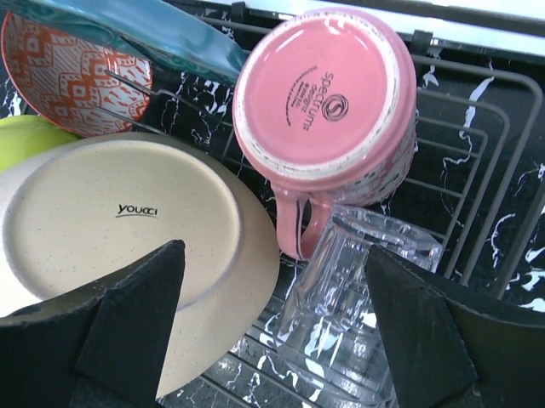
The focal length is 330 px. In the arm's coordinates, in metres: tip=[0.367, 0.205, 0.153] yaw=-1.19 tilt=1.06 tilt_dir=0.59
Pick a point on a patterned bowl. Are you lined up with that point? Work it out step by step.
Patterned bowl: pixel (55, 68)
Where the gripper would land, going straight down: (306, 253)
Gap right in the picture ≈ -0.229 m
Gap up in the picture ≈ 0.169 m
Picture right, in the arm's axes = (cos(yaw), sin(yaw)) = (cos(-1.19), sin(-1.19)) = (0.372, -0.928)
Picture up, in the arm's axes = (-sin(yaw), cos(yaw)) = (0.928, 0.372)
Move = gap right * picture right + gap up * picture up = -0.229 * (0.372, -0.928) + 0.169 * (0.928, 0.372) = (0.072, 0.275) m
Goal = tip + move = (0.367, 0.205) + (0.072, 0.275) = (0.439, 0.480) m
Distance to move = sqrt(0.072^2 + 0.275^2) = 0.284 m
Lined up (within 0.02 m)? 0.284 >= 0.02, so no
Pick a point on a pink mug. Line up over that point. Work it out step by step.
Pink mug: pixel (324, 101)
Where the gripper would land, going straight down: (306, 253)
Gap right in the picture ≈ 0.026 m
Gap up in the picture ≈ 0.066 m
Picture right, in the arm's axes = (cos(yaw), sin(yaw)) = (cos(-1.19), sin(-1.19)) = (0.372, -0.928)
Picture up, in the arm's axes = (-sin(yaw), cos(yaw)) = (0.928, 0.372)
Move = gap right * picture right + gap up * picture up = 0.026 * (0.372, -0.928) + 0.066 * (0.928, 0.372) = (0.071, 0.000) m
Goal = tip + move = (0.367, 0.205) + (0.071, 0.000) = (0.438, 0.205) m
Distance to move = sqrt(0.071^2 + 0.000^2) = 0.071 m
Lined up to begin with (within 0.02 m)? 0.071 >= 0.02, so no
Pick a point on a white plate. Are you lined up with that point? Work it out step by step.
White plate: pixel (89, 204)
Where the gripper would land, going straight down: (306, 253)
Gap right in the picture ≈ -0.123 m
Gap up in the picture ≈ 0.031 m
Picture right, in the arm's axes = (cos(yaw), sin(yaw)) = (cos(-1.19), sin(-1.19)) = (0.372, -0.928)
Picture up, in the arm's axes = (-sin(yaw), cos(yaw)) = (0.928, 0.372)
Move = gap right * picture right + gap up * picture up = -0.123 * (0.372, -0.928) + 0.031 * (0.928, 0.372) = (-0.017, 0.126) m
Goal = tip + move = (0.367, 0.205) + (-0.017, 0.126) = (0.350, 0.331) m
Distance to move = sqrt((-0.017)^2 + 0.126^2) = 0.127 m
Lined up (within 0.02 m)? 0.127 >= 0.02, so no
